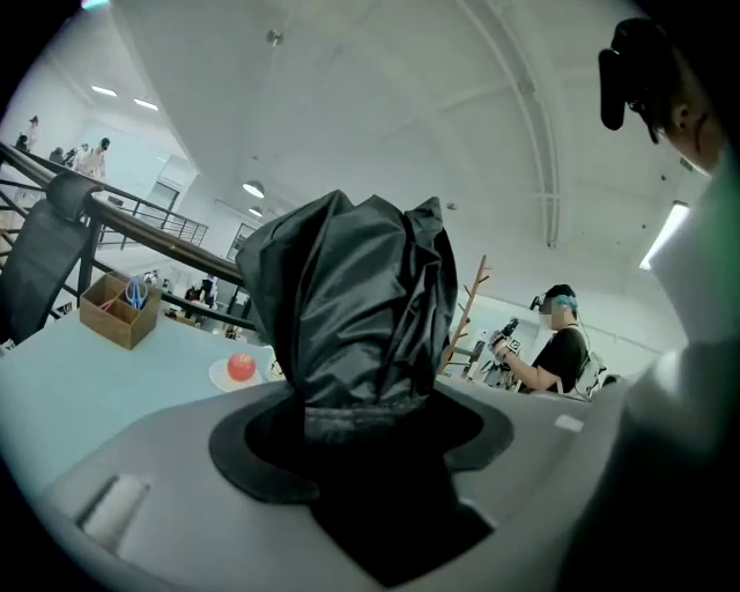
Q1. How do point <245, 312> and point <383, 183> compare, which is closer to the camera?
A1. Point <383, 183>

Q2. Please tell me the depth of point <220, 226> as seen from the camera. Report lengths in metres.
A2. 4.88 m

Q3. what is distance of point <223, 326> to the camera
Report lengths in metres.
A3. 4.80 m

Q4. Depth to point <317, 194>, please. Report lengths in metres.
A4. 4.79 m

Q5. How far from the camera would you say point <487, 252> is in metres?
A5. 3.24 m

